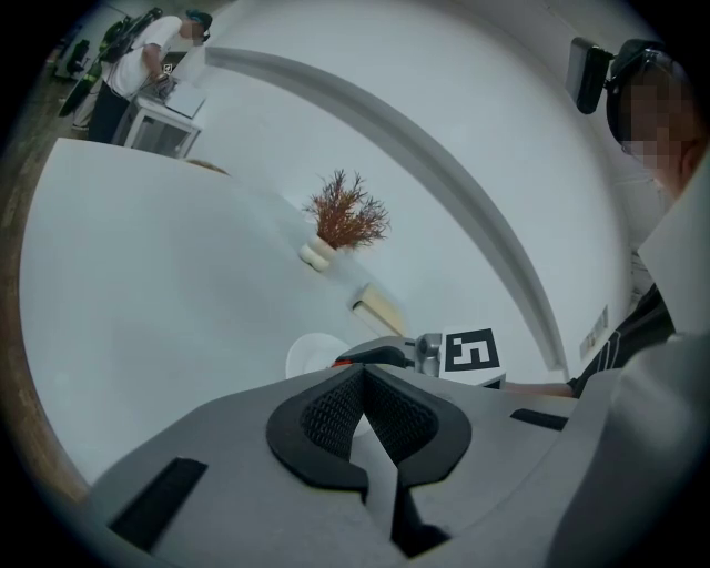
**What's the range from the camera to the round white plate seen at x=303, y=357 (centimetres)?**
Roughly 19.9 cm from the viewpoint.

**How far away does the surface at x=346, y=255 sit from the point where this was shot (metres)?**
It's roughly 0.917 m from the lens.

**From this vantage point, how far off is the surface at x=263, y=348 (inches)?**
Maybe 6.9 in.

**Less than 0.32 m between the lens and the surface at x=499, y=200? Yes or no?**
No.

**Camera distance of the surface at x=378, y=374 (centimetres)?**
Estimated at 9.3 cm.

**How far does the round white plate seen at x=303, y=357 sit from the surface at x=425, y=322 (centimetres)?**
Roughly 95.9 cm in a straight line.

